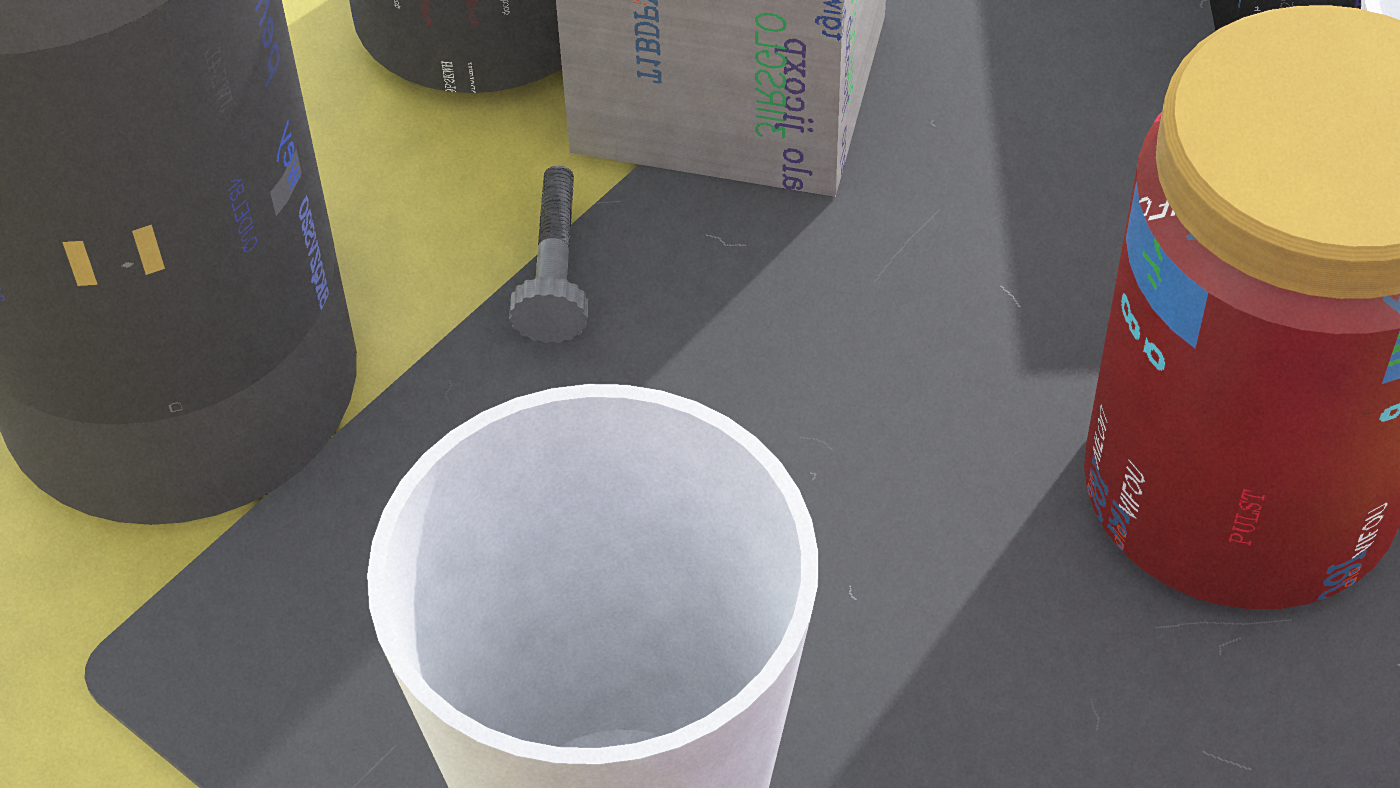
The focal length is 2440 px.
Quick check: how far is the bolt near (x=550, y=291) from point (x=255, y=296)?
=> Approximately 85 mm
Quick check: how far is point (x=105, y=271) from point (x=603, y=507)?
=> Approximately 115 mm
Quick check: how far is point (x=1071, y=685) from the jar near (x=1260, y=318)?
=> Approximately 111 mm
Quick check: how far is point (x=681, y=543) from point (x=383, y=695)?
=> Approximately 99 mm
